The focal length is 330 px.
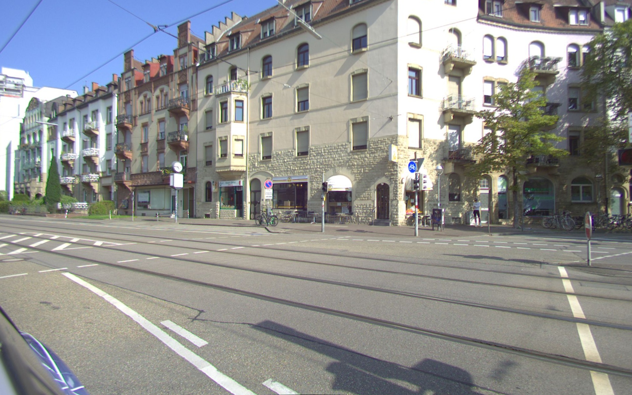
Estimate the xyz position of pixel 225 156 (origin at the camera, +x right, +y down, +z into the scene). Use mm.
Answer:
(-7693, -3503, 29670)

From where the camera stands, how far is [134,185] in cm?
4013

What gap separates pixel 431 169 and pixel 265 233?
12.2 meters

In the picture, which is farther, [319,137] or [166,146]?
[166,146]

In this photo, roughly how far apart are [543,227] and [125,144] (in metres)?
44.7

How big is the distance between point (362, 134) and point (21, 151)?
239 feet

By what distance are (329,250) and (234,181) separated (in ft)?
69.2

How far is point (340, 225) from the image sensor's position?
74.6ft

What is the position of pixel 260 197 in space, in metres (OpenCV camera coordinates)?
(-4.37, 0.09, 28.17)

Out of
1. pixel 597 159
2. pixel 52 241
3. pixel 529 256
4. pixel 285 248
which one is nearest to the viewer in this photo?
pixel 529 256

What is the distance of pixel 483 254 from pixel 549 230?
43.8ft

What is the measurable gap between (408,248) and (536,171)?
19.4 m

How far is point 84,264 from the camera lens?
8188 millimetres

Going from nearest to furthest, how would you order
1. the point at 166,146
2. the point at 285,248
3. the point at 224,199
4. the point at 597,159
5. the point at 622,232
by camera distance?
the point at 285,248 → the point at 622,232 → the point at 597,159 → the point at 224,199 → the point at 166,146

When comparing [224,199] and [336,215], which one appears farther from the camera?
[224,199]

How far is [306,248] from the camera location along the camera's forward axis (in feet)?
37.5

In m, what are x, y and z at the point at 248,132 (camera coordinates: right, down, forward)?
(-5.62, -5.54, 29.35)

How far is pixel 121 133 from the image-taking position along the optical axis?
137 ft

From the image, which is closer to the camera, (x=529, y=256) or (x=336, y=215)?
(x=529, y=256)

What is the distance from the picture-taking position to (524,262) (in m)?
8.26

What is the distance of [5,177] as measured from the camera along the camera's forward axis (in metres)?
74.2

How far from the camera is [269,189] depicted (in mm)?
23049

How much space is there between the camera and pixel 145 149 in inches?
1534
